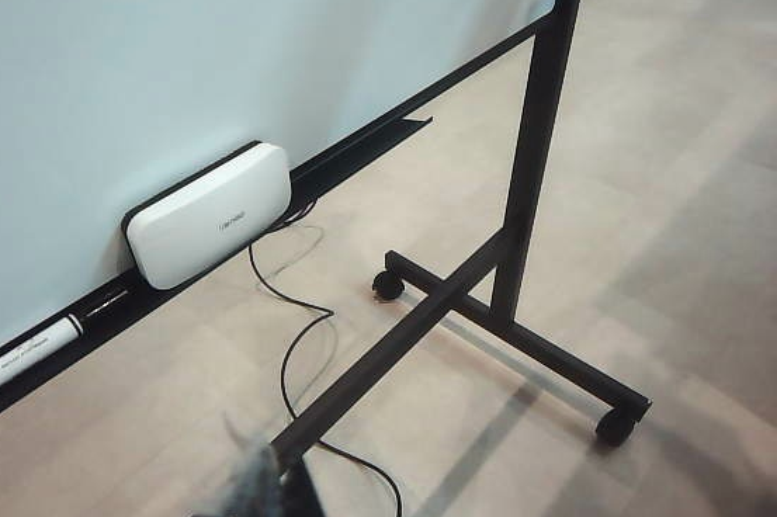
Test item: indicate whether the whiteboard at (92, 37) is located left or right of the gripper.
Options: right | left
left

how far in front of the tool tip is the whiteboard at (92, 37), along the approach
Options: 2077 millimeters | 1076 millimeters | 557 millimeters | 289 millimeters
289 millimeters

